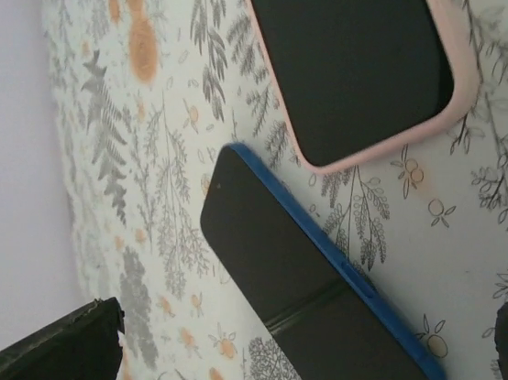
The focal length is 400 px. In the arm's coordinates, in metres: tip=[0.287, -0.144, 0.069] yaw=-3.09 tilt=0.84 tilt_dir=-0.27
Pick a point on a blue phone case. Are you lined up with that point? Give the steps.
Blue phone case: pixel (416, 351)
Where the gripper would land if it went straight down: (439, 252)
Gap right in the picture: about -0.004 m
Gap up in the picture: about -0.038 m
Picture right, in the arm's axes = (cos(yaw), sin(yaw)) = (cos(-3.09), sin(-3.09)) = (-0.999, -0.052)
Picture up, in the arm's axes = (-sin(yaw), cos(yaw)) = (0.052, -0.999)
Move = gap right * picture right + gap up * picture up = -0.004 * (-0.999, -0.052) + (-0.038) * (0.052, -0.999) = (0.002, 0.038) m
New position = tip + move = (0.287, -0.144) + (0.002, 0.038) = (0.289, -0.106) m
Length of the move = sqrt(0.002^2 + 0.038^2) = 0.038 m
Lined up (within 0.02 m)? 0.038 >= 0.02, so no
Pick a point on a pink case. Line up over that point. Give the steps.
Pink case: pixel (454, 37)
Where the gripper would land if it went straight down: (439, 252)
Gap right in the picture: about 0.005 m
Gap up in the picture: about 0.070 m
Picture right, in the arm's axes = (cos(yaw), sin(yaw)) = (cos(-3.09), sin(-3.09)) = (-0.999, -0.052)
Picture up, in the arm's axes = (-sin(yaw), cos(yaw)) = (0.052, -0.999)
Move = gap right * picture right + gap up * picture up = 0.005 * (-0.999, -0.052) + 0.070 * (0.052, -0.999) = (-0.001, -0.070) m
New position = tip + move = (0.287, -0.144) + (-0.001, -0.070) = (0.286, -0.214) m
Length of the move = sqrt((-0.001)^2 + (-0.070)^2) = 0.070 m
Lined up before the move (within 0.02 m)? 0.070 >= 0.02, so no
